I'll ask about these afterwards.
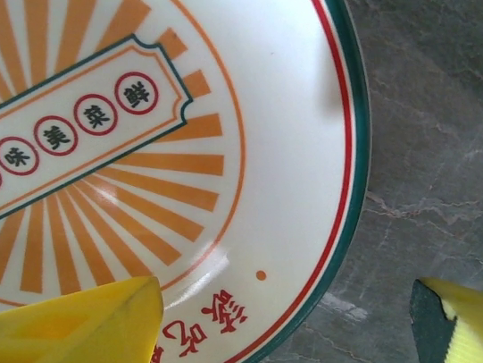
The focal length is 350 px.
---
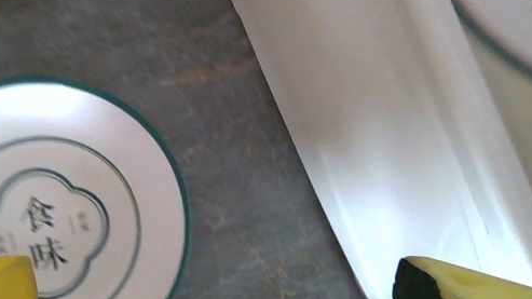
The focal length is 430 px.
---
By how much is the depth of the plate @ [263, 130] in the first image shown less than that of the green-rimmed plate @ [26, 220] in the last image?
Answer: 0.16 meters.
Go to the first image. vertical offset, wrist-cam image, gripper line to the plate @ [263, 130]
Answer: Up 0.04 meters.
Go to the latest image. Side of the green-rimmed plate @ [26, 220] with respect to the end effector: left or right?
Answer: Left.
